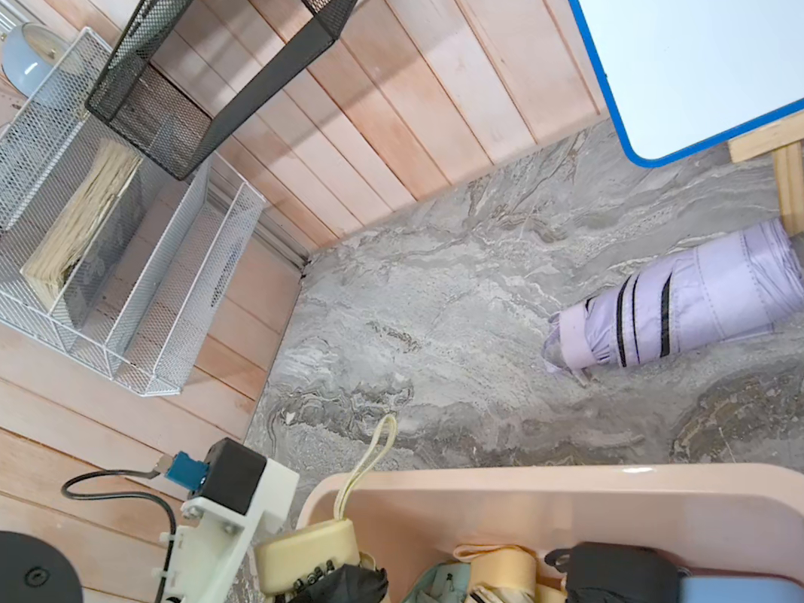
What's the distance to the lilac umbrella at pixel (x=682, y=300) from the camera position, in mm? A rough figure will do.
351

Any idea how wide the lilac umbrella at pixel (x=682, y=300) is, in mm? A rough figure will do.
66

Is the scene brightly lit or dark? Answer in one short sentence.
The scene is brightly lit.

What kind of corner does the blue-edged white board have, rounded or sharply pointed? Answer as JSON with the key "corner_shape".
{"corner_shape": "rounded"}

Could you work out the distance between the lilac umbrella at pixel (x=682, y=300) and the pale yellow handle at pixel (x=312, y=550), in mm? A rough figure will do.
293

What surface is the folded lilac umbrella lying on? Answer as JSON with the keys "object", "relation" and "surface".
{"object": "lilac umbrella", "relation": "on", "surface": "grey marble-patterned surface"}

